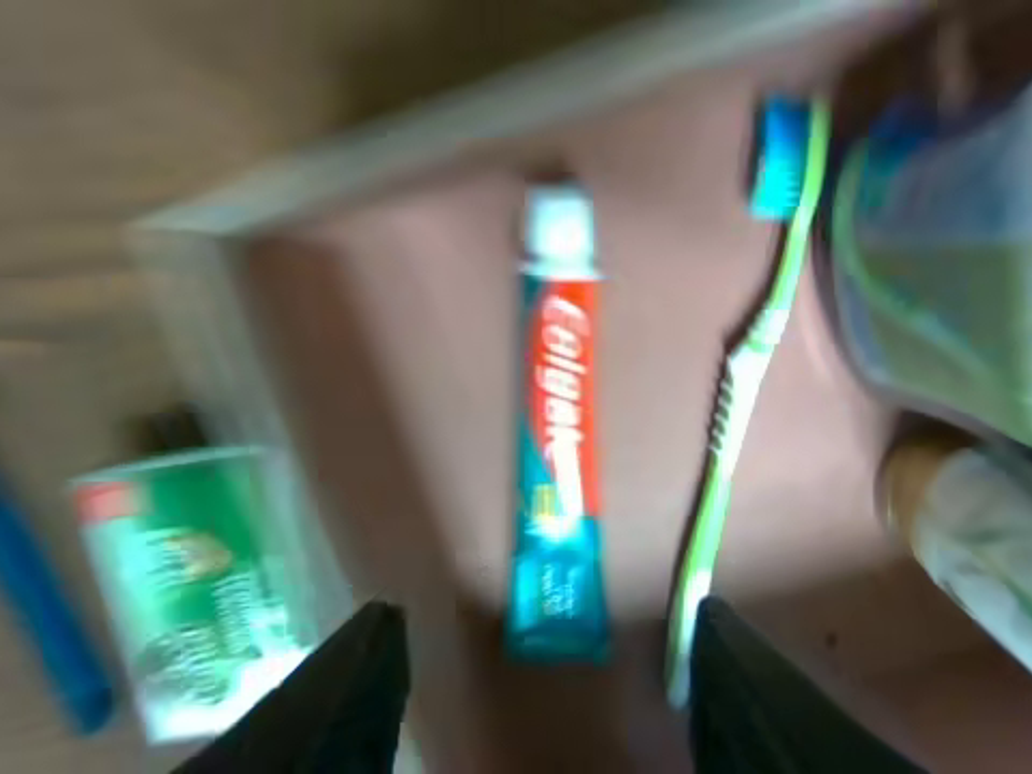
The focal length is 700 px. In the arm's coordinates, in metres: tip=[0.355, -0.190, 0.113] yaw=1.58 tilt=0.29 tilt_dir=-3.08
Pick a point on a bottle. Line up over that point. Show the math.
Bottle: pixel (998, 259)
Going straight down, the gripper lands at: (532, 443)
Error right in the image ~ 0.078 m
Error up in the image ~ 0.052 m
Image right, in the arm's axes = (cos(yaw), sin(yaw)) = (cos(1.58), sin(1.58)) = (-0.009, 1.000)
Image up, in the arm's axes = (-sin(yaw), cos(yaw)) = (-1.000, -0.009)
Move = error right * image right + error up * image up = 0.078 * (-0.009, 1.000) + 0.052 * (-1.000, -0.009) = (-0.053, 0.078) m
Target = tip + move = (0.355, -0.190) + (-0.053, 0.078) = (0.302, -0.112) m
Length of the move = sqrt((-0.053)**2 + 0.078**2) = 0.094 m
Lined up already (within 0.02 m)? 0.094 >= 0.02, so no
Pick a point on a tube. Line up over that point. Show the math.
Tube: pixel (557, 461)
Going straight down, the gripper lands at: (532, 443)
Error right in the image ~ 0.007 m
Error up in the image ~ -0.005 m
Image right, in the arm's axes = (cos(yaw), sin(yaw)) = (cos(1.58), sin(1.58)) = (-0.009, 1.000)
Image up, in the arm's axes = (-sin(yaw), cos(yaw)) = (-1.000, -0.009)
Move = error right * image right + error up * image up = 0.007 * (-0.009, 1.000) + (-0.005) * (-1.000, -0.009) = (0.005, 0.007) m
Target = tip + move = (0.355, -0.190) + (0.005, 0.007) = (0.360, -0.183) m
Length of the move = sqrt(0.005**2 + 0.007**2) = 0.009 m
Lined up already (within 0.02 m)? 0.009 < 0.02, so yes
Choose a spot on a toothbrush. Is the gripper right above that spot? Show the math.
Toothbrush: pixel (738, 439)
Going straight down, the gripper lands at: (532, 443)
Error right in the image ~ 0.063 m
Error up in the image ~ -0.001 m
Image right, in the arm's axes = (cos(yaw), sin(yaw)) = (cos(1.58), sin(1.58)) = (-0.009, 1.000)
Image up, in the arm's axes = (-sin(yaw), cos(yaw)) = (-1.000, -0.009)
Move = error right * image right + error up * image up = 0.063 * (-0.009, 1.000) + (-0.001) * (-1.000, -0.009) = (0.000, 0.063) m
Target = tip + move = (0.355, -0.190) + (0.000, 0.063) = (0.355, -0.127) m
Length of the move = sqrt(0.000**2 + 0.063**2) = 0.063 m
Lined up (within 0.02 m)? 0.063 >= 0.02, so no
